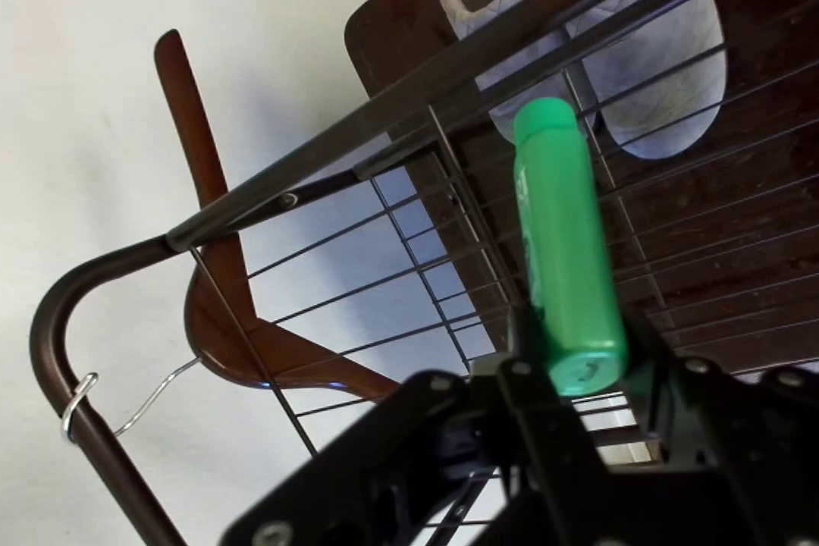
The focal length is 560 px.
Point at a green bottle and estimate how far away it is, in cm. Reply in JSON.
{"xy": [570, 279], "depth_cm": 16.1}
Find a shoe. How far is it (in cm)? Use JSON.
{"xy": [682, 32], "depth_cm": 39.9}
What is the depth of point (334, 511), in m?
0.085
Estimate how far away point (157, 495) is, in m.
0.564
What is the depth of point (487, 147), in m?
0.574
